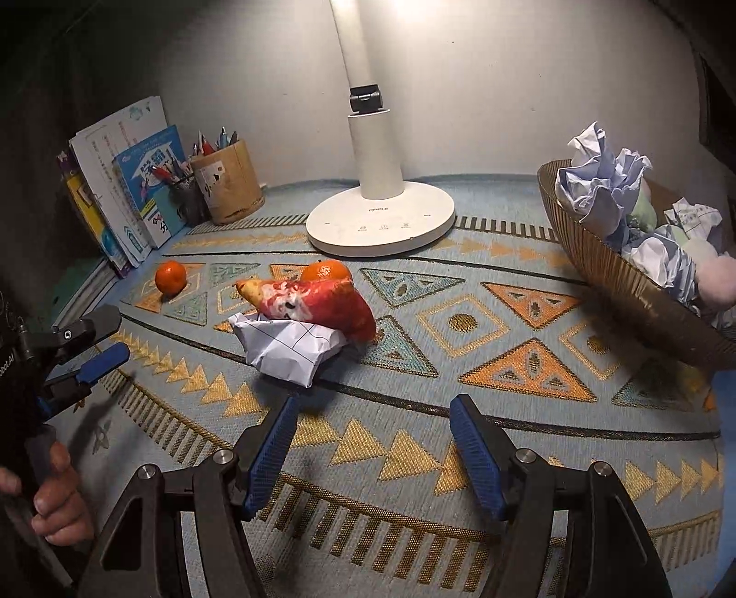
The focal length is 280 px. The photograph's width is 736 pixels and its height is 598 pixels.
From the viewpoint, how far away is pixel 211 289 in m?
0.267

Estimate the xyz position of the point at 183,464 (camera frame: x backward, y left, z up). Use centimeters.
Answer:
(-13.7, 12.2, -8.9)

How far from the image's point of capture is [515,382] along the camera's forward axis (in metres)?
0.145

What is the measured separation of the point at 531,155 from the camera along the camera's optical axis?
0.255 meters

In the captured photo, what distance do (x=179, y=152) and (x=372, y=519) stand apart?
63.8 centimetres

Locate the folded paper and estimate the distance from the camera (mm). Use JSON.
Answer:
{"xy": [288, 347], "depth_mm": 141}

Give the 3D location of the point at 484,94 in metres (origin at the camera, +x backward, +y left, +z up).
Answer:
(-0.222, -0.129, 0.263)

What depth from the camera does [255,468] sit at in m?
0.071

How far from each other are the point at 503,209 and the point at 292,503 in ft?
1.093

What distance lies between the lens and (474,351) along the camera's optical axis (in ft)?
0.540

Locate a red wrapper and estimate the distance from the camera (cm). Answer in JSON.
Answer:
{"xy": [318, 301], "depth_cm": 14.8}

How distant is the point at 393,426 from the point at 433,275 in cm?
12.6

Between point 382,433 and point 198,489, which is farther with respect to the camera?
point 382,433

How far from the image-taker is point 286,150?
36.3 cm

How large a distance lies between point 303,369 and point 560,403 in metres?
0.142

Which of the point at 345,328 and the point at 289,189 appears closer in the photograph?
the point at 345,328

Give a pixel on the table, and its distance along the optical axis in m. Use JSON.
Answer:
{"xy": [506, 414], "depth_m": 0.134}

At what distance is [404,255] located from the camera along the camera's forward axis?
0.242m

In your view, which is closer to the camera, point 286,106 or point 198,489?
point 198,489

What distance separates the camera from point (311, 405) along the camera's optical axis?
0.521 feet
